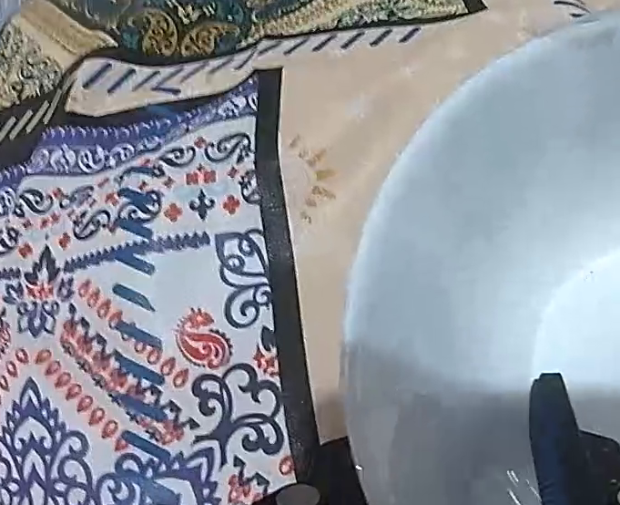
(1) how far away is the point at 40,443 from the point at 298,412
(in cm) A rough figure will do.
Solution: Best guess: 8 cm.
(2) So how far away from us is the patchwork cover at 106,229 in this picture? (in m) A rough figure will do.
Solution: The camera is 0.16 m from the patchwork cover at 106,229.
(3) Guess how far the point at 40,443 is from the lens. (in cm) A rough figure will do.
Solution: Its depth is about 14 cm.
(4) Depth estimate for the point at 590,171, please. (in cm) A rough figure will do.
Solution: Maybe 11 cm.
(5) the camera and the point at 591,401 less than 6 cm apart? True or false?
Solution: False
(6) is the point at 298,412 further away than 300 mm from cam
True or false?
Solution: False
